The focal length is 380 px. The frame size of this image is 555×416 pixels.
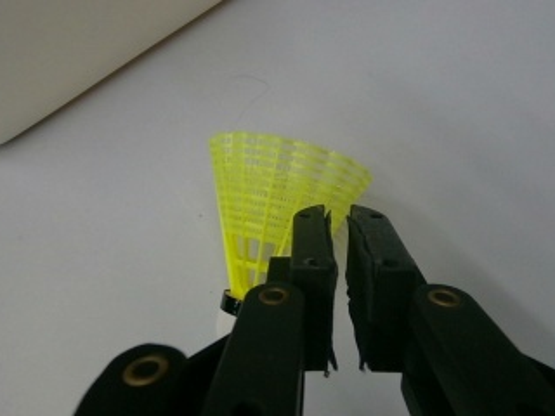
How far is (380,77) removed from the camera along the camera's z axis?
0.642 feet

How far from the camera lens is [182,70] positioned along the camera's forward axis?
0.772 feet

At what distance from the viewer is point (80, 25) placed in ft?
0.681

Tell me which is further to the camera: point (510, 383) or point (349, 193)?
point (349, 193)

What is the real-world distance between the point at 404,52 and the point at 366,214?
0.136m

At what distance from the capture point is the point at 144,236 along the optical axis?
0.624 feet

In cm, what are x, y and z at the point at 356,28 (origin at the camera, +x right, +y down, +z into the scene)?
(4.6, -10.4, 21.5)

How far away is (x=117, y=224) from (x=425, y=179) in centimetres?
15.3

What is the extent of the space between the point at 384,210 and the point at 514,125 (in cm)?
7.2

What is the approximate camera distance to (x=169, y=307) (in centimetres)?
17.0

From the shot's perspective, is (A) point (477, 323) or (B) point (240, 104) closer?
(A) point (477, 323)

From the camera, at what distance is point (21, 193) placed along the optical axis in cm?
22.6

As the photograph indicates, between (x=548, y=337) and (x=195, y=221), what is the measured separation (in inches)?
6.05

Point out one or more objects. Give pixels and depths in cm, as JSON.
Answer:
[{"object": "white plastic bin", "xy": [18, 59], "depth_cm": 20.5}, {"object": "yellow shuttlecock", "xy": [280, 200], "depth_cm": 11.4}]

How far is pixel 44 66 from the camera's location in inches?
8.43

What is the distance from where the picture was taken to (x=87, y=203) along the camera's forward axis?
0.686ft

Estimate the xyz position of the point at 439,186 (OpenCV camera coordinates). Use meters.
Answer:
(0.072, -0.010, 0.162)

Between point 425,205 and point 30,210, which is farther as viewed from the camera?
point 30,210
